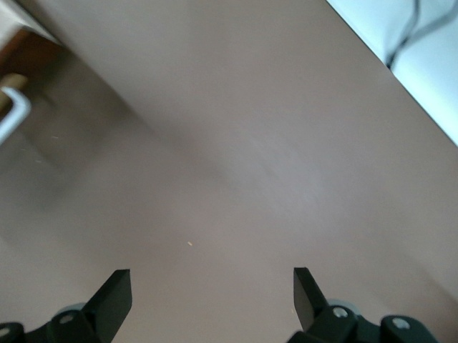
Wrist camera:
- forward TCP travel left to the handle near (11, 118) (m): 0.209
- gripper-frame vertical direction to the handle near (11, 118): up
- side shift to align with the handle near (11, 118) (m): 0.272 to the left
